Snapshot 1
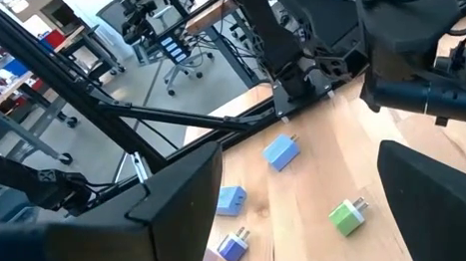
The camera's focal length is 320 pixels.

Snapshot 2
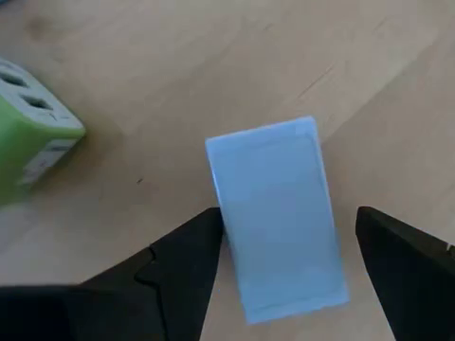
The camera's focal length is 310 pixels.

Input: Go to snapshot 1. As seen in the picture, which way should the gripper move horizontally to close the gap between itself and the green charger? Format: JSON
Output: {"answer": "right"}
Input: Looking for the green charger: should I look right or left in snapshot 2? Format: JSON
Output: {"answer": "left"}
